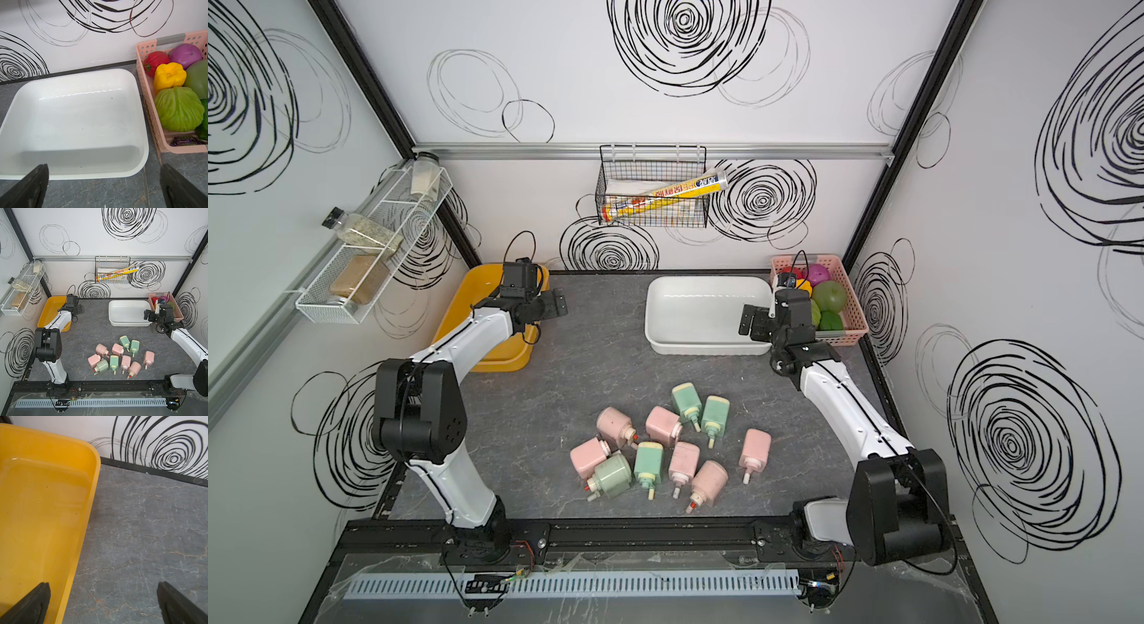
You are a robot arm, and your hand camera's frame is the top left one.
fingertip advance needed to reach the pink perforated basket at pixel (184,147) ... 8.4 centimeters
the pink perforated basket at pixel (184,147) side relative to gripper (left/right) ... right
